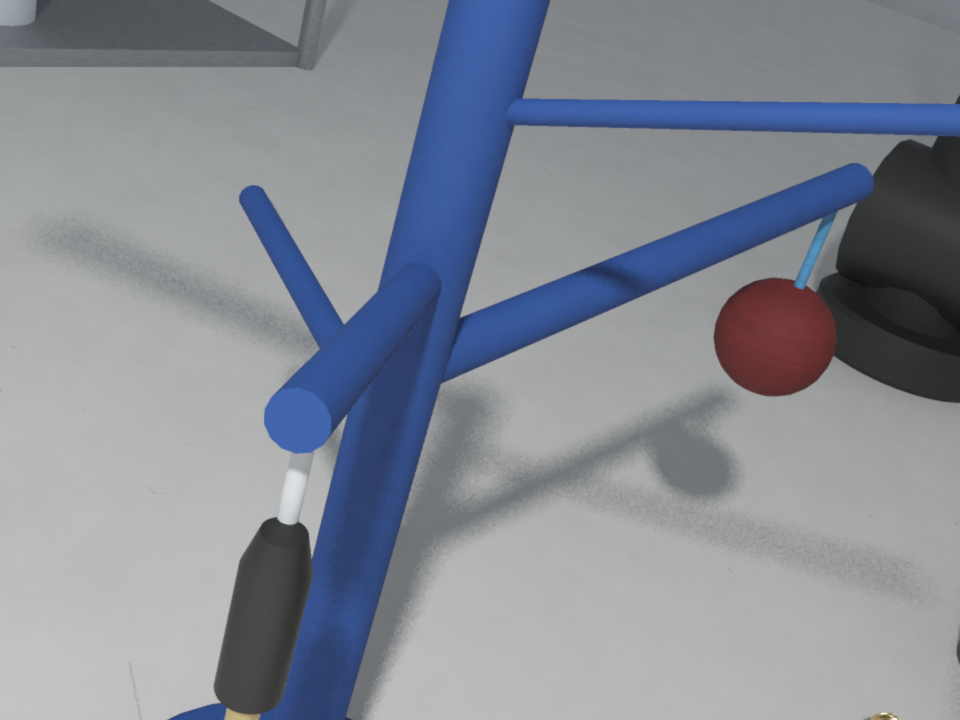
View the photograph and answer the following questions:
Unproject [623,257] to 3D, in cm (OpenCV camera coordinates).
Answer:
(3.7, -2.6, 28.9)

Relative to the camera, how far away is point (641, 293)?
0.291m

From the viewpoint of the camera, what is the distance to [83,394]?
51.1cm

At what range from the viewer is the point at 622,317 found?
0.755m

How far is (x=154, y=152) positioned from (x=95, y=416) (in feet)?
1.136

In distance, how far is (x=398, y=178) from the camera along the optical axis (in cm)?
88.1

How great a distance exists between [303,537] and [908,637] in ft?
1.393

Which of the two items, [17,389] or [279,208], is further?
[279,208]

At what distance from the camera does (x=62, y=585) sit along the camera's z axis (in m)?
0.403

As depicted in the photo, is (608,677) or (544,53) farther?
(544,53)

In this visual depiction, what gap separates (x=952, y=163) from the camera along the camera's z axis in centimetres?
75.2

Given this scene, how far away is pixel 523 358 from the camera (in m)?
0.661

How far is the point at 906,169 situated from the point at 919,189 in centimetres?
1.8

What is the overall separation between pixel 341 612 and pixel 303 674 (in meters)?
0.023

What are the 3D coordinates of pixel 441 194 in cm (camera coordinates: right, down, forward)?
(-0.8, -3.3, 22.1)

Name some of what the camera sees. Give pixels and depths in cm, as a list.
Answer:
- ball (775, 337): 35.8 cm

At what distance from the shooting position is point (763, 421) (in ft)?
2.204

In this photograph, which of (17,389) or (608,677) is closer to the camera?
(608,677)
